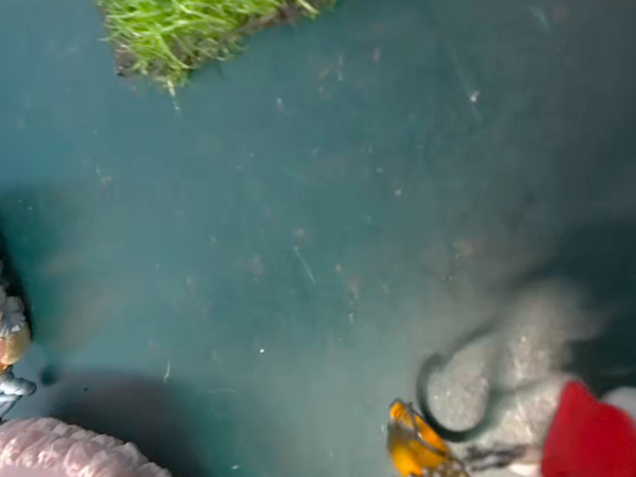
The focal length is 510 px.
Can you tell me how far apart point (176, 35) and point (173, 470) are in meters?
0.19

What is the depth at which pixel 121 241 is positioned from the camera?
242mm

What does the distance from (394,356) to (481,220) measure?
0.157 feet

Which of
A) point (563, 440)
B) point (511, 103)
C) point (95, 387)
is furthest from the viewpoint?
point (95, 387)

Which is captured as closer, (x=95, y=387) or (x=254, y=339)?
(x=254, y=339)

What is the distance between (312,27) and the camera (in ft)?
0.45

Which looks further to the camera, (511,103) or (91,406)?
(91,406)

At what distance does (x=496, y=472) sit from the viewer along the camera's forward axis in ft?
0.41

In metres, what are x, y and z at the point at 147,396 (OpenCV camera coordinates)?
(-0.080, 0.072, 0.264)

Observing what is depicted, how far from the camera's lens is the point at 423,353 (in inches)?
5.35

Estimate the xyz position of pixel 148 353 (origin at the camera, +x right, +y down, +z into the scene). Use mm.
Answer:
(-76, 50, 253)

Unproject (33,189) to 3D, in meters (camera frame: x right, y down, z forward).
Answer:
(-0.148, -0.024, 0.300)

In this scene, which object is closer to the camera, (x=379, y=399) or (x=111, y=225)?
(x=379, y=399)

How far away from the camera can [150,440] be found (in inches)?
10.83

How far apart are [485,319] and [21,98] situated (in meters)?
0.26

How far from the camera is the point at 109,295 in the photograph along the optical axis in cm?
26.6

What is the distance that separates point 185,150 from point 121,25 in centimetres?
4.3

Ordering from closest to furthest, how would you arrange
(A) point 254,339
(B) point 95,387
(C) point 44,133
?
(A) point 254,339, (C) point 44,133, (B) point 95,387

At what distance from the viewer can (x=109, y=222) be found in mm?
245

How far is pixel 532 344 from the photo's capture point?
0.367 ft

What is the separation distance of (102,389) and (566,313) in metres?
0.27

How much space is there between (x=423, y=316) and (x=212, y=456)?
14.2 cm

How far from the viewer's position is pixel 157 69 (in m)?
0.19
